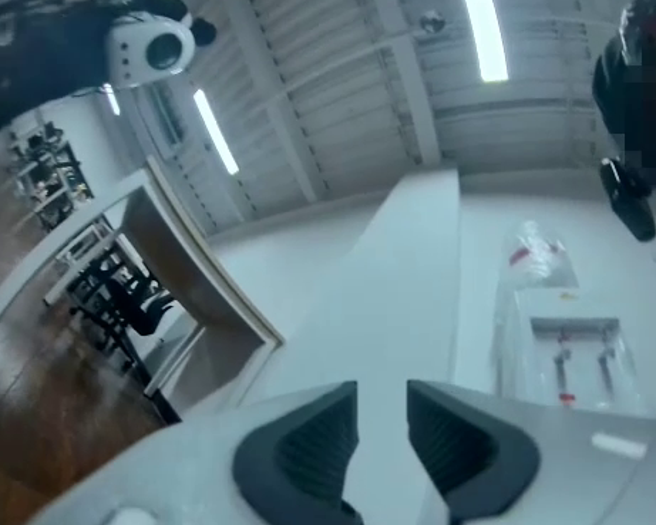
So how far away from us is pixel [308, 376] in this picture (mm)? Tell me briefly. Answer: From the viewpoint of this photo, pixel [308, 376] is 567 millimetres away.
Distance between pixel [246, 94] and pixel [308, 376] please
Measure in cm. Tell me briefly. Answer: Pixel [246, 94] and pixel [308, 376] are 323.4 centimetres apart.
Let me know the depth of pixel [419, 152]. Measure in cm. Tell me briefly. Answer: From the viewpoint of this photo, pixel [419, 152] is 203.8 centimetres away.
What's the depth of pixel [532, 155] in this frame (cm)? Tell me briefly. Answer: The range from the camera to pixel [532, 155] is 141.3 centimetres.
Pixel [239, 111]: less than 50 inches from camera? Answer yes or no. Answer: no
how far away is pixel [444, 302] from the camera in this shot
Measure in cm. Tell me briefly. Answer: From the lens, pixel [444, 302] is about 56.7 centimetres away.
